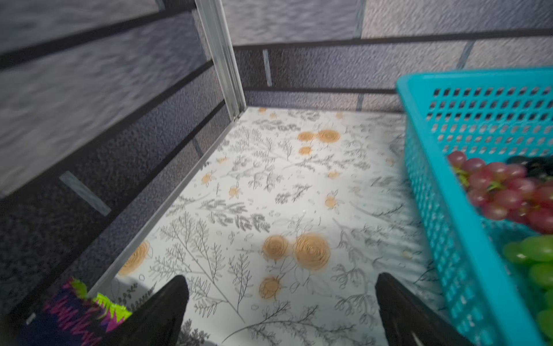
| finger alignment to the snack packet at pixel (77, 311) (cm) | 17 to the left, 9 down |
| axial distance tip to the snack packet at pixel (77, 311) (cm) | 4 |
